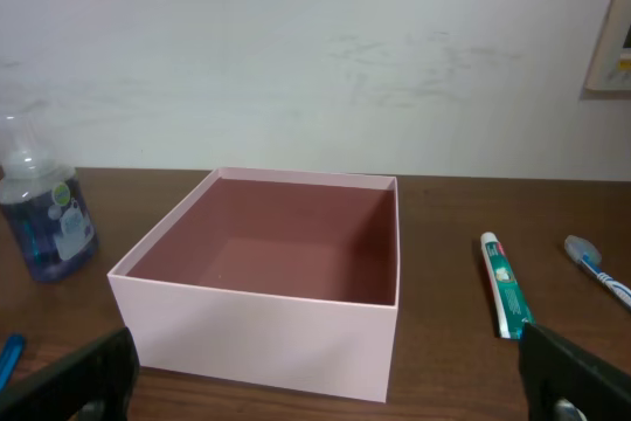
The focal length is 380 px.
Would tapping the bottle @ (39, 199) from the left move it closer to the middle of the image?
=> Yes
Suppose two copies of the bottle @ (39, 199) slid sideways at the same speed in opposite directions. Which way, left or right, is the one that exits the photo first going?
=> Left
